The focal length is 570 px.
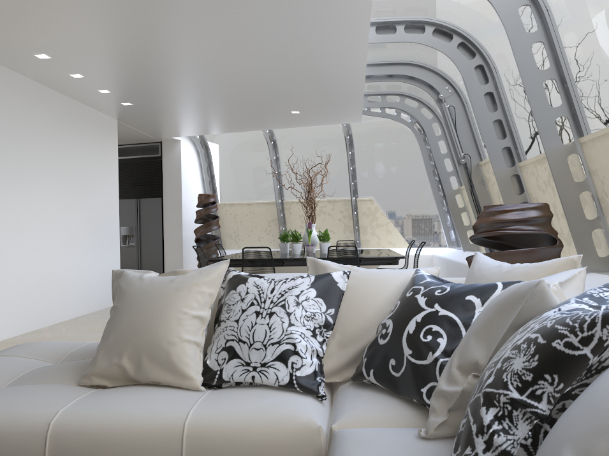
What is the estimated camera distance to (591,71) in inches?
151

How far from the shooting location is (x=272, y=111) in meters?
8.55

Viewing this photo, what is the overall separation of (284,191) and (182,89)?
15.3ft

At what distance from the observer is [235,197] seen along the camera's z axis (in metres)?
12.0

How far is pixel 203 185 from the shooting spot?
11.8 m

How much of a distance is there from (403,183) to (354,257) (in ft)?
14.0

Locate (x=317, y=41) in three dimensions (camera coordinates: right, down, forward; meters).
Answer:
(0.13, -1.79, 5.44)

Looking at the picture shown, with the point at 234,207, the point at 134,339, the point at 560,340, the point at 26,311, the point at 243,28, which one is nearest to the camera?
the point at 560,340

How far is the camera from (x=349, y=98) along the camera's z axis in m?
7.76

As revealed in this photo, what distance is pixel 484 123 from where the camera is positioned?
578 centimetres

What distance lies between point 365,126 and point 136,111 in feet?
13.8

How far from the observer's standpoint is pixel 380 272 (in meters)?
2.43

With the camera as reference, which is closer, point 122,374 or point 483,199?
point 122,374

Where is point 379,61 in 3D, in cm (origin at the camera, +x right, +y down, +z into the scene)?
(97, -214, 726)

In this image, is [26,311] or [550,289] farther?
[26,311]

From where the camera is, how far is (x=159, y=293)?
2.31 metres

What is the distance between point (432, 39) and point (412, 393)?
4792 mm

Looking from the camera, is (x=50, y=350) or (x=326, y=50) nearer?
(x=50, y=350)

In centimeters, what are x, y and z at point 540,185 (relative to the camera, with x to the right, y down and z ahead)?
(221, -40, 528)

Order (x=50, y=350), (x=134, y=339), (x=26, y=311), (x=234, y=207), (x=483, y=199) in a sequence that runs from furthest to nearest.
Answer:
(x=234, y=207), (x=483, y=199), (x=26, y=311), (x=50, y=350), (x=134, y=339)

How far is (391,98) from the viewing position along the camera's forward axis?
30.5 ft

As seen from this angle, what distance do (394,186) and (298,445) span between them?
9.34 metres

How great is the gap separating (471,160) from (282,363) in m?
5.75
